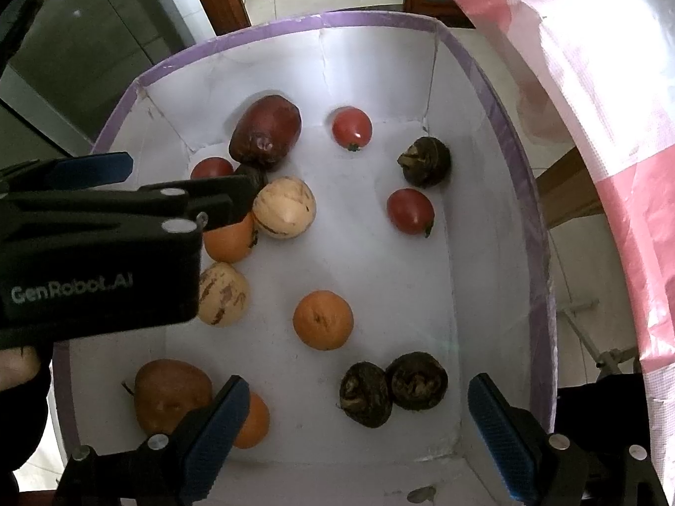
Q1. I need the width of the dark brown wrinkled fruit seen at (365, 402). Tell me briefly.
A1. Maybe 3.0 cm.

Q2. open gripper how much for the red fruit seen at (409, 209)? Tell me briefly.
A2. Probably around 3.3 cm.

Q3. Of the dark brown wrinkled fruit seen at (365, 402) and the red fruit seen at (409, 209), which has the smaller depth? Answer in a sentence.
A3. The dark brown wrinkled fruit is closer.

